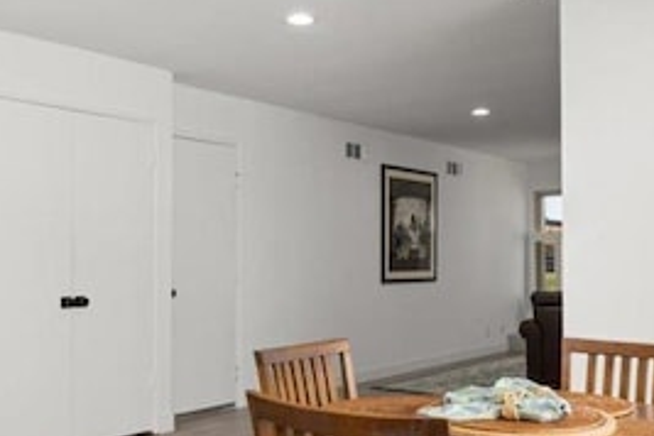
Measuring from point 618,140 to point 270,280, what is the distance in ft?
12.0

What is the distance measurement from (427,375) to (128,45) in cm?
458

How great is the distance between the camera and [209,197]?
6147mm

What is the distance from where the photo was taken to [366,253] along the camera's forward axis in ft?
25.5

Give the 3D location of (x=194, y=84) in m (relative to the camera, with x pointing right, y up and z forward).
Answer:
(-0.99, 0.99, 5.95)

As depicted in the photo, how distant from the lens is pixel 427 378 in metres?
7.68

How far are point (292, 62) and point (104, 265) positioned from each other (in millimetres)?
1833

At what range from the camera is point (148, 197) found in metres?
5.33

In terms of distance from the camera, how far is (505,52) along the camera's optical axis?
5.23 m

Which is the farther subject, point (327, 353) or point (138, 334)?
point (138, 334)

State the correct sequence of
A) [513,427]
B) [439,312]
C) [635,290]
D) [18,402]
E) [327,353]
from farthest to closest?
[439,312] > [18,402] > [635,290] > [327,353] > [513,427]

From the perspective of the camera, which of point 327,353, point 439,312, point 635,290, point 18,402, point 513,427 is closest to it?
point 513,427

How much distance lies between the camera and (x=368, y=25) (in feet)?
15.0

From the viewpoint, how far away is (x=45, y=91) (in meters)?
4.76

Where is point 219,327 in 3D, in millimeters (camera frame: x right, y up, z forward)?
(-859, -875, 6202)

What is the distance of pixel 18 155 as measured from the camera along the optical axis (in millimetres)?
4619

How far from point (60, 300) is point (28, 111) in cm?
114

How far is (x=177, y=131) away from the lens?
5919mm

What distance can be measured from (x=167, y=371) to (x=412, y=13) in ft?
9.47

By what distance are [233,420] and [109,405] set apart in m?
1.11

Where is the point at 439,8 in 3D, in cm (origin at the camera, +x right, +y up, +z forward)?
(60, 111, 430)

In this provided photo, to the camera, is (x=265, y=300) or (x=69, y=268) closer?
(x=69, y=268)

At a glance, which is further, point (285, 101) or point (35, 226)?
point (285, 101)
